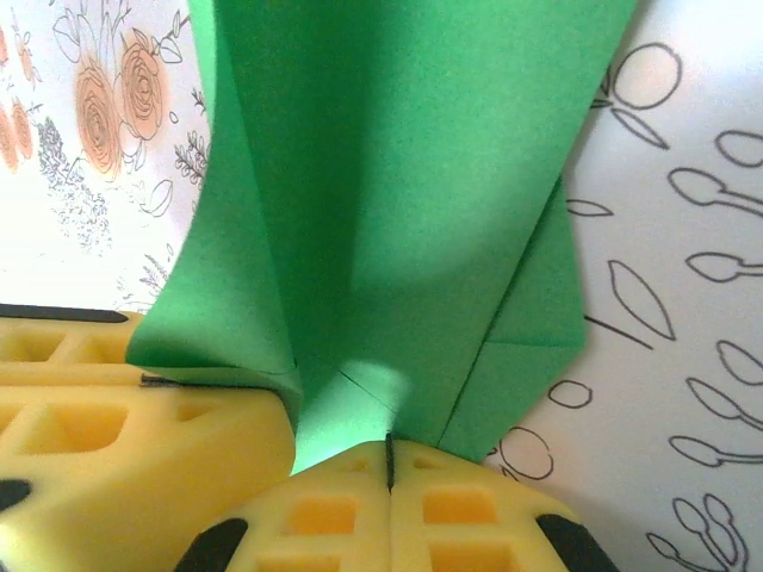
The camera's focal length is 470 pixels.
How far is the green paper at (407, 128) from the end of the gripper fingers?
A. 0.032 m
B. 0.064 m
B.
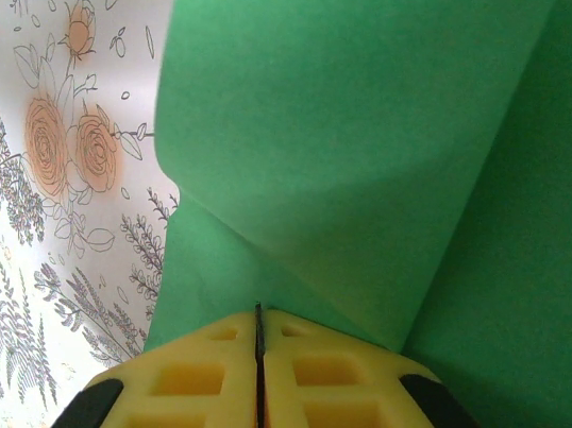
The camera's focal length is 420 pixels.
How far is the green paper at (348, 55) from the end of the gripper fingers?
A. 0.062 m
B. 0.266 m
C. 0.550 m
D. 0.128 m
A.
